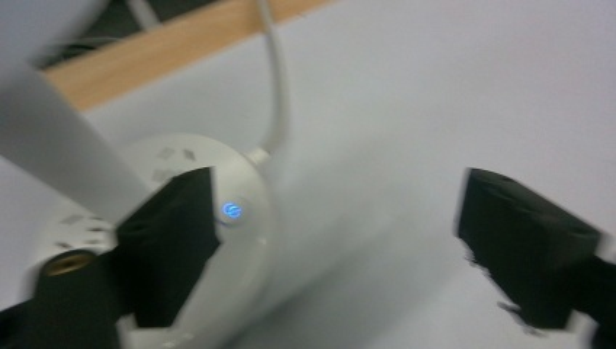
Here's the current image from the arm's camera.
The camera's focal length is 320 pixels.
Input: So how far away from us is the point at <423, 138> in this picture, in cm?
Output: 21.3 centimetres
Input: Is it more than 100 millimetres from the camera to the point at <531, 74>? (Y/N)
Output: Y
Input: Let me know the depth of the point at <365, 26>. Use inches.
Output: 10.7 inches
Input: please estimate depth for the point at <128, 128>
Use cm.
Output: 22.6 centimetres
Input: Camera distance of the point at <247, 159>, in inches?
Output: 7.0 inches
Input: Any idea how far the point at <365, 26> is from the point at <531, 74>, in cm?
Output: 13.5 centimetres
